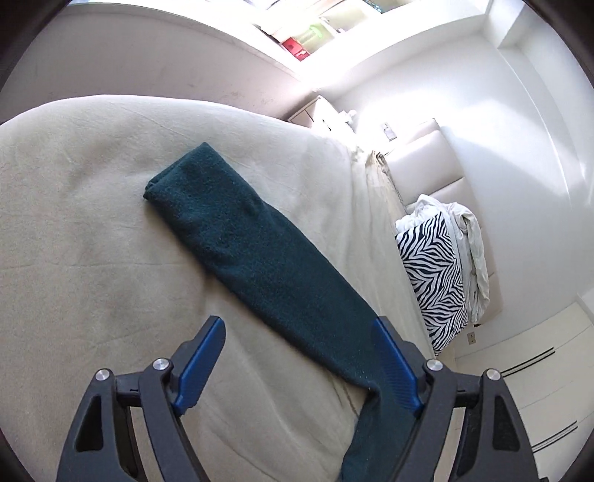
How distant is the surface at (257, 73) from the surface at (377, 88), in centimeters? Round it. 130 cm
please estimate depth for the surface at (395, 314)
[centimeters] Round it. 47 cm
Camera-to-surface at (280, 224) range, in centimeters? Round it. 21 cm
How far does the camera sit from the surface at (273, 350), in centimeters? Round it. 16 cm
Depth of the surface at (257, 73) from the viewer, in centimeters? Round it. 101 cm
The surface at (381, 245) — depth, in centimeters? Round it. 57 cm
